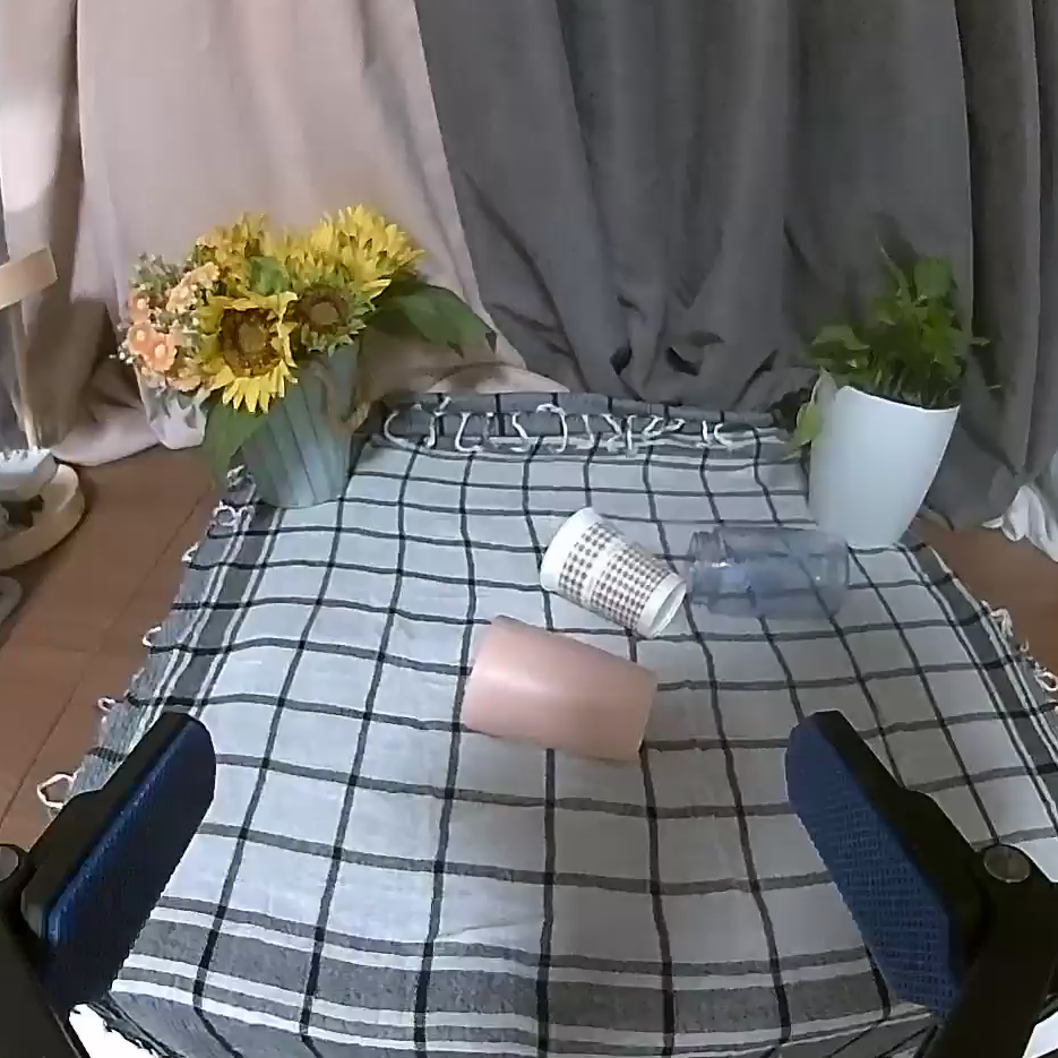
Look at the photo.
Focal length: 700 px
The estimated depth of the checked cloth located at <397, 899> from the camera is 33.2 centimeters.
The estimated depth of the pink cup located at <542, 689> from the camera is 39.3 centimeters.
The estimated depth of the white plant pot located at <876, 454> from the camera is 54.7 centimeters.
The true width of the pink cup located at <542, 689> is 6.7 centimeters.
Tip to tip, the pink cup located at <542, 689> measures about 10.5 centimeters.
